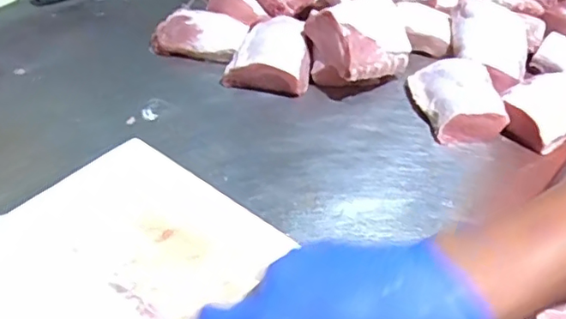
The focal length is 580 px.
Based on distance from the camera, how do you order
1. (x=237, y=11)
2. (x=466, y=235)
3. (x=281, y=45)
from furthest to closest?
1. (x=237, y=11)
2. (x=281, y=45)
3. (x=466, y=235)

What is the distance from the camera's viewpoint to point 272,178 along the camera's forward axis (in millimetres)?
838

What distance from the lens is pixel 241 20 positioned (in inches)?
43.24

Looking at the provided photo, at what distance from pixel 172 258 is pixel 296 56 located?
0.604 metres

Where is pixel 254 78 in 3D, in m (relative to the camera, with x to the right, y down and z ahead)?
(-0.049, -0.138, 0.990)

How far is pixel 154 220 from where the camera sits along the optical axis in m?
0.507

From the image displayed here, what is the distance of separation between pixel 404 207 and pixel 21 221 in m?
0.492

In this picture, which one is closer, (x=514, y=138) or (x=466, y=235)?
(x=466, y=235)

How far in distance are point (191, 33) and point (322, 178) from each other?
1.362 feet

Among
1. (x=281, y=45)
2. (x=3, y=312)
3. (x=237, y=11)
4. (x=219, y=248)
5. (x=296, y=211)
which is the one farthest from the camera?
(x=237, y=11)

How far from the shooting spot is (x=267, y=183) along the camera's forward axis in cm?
83.1

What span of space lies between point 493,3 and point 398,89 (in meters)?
0.271

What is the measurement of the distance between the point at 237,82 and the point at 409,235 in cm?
41.6

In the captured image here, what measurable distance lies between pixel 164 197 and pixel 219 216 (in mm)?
60

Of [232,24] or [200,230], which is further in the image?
[232,24]

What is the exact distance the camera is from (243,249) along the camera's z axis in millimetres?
479

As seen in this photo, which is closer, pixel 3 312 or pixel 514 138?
pixel 3 312

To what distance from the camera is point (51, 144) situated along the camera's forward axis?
0.893 m

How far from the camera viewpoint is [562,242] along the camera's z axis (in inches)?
11.31

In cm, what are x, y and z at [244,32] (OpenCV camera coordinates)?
(-7.0, -23.5, 107.2)

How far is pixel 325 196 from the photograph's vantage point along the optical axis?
80.5 centimetres

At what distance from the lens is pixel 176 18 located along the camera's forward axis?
108.6cm

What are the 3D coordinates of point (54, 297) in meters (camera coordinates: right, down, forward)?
(-0.152, 0.092, 0.387)
